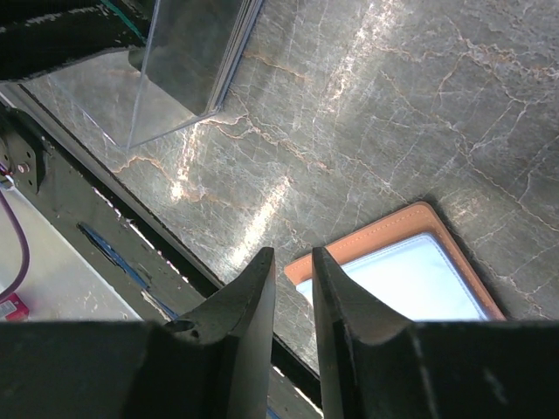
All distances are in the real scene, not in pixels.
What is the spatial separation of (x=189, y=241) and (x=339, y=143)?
6.25 inches

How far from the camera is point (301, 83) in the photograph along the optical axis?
0.595 feet

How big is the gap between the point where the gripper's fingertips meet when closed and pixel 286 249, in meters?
0.088

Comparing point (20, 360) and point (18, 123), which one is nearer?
point (20, 360)

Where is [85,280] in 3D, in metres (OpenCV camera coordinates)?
(-0.226, 0.083, 0.447)

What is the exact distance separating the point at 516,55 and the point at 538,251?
80 mm

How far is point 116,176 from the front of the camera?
1.041ft

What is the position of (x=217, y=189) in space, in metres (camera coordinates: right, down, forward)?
(-0.040, -0.013, 0.251)

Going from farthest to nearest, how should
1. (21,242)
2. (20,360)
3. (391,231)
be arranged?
(21,242), (391,231), (20,360)

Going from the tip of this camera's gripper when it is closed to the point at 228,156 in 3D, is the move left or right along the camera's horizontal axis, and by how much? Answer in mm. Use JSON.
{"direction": "left", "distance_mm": 37}

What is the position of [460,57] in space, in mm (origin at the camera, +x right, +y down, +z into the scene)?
(68, -57, 138)

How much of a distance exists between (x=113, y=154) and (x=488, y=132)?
0.266 meters

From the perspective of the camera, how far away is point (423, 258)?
174 mm

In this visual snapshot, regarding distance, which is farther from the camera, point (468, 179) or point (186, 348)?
point (468, 179)

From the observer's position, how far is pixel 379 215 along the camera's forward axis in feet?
0.617

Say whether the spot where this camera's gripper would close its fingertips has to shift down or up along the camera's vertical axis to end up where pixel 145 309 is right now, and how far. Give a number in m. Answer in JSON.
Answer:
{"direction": "down", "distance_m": 0.082}

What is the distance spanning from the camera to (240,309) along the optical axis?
0.279 feet

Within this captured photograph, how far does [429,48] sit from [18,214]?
50.8cm

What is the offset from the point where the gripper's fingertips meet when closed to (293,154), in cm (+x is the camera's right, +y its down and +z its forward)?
(0.2, -4.7, 5.3)

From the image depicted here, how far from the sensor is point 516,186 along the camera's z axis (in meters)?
0.146

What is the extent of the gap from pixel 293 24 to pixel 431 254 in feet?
0.401

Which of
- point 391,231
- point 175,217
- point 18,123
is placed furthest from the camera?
point 18,123

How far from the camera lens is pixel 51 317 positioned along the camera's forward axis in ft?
1.953

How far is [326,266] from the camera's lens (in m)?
0.116

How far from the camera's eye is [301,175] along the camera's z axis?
20.5 centimetres

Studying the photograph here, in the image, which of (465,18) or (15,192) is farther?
(15,192)

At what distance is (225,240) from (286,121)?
10.8 centimetres
